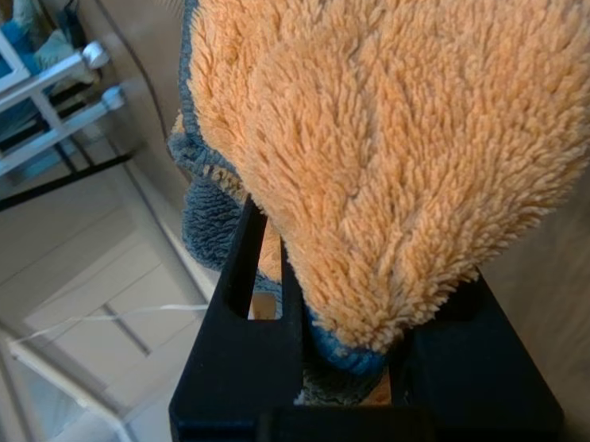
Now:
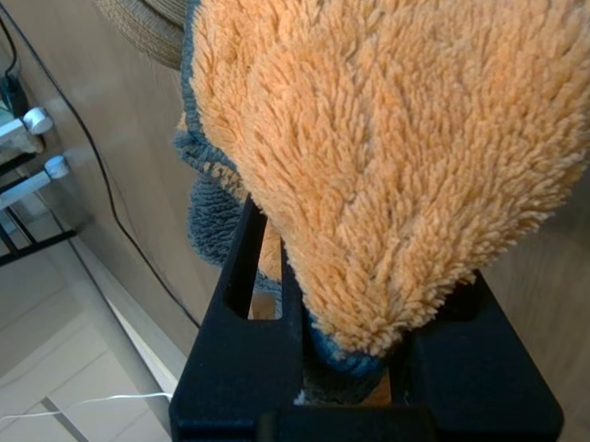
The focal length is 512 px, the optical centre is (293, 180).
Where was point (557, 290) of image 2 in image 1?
[559, 259]
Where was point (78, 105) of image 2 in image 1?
[132, 41]
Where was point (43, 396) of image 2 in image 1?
[104, 301]
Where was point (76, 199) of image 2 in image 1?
[130, 126]
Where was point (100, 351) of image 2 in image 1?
[153, 266]
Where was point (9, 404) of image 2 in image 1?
[75, 307]
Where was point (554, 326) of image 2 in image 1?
[555, 287]
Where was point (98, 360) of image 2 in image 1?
[152, 273]
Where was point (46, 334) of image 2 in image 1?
[105, 248]
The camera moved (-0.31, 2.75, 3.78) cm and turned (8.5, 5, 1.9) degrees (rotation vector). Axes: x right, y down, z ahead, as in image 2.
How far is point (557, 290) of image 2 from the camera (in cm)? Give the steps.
In image 1: (559, 259)
Lens distortion: small
With the camera's turn undone = (559, 259) rotated by (-8.5, -5, -1.9) degrees = (516, 326)
Parallax in x = 516 - 557 = -41 px
Pixels from centre = 516 - 293 = 223 px
Depth = (focal length × move right - pixels from centre × move ahead) / parallax = (512 × (-0.31) - 223 × 3.78) / (-41) = (-158.72 - 842.94) / (-41) = -1001.66 / (-41) = 24.4 cm
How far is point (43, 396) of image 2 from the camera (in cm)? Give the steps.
In image 1: (104, 301)
Lens distortion: small
With the camera's turn undone = (104, 301) rotated by (-8.5, -5, -1.9) degrees = (46, 399)
Parallax in x = 46 - 43 = 3 px, too small to triangulate
Depth by eye ≈ 190.5 cm
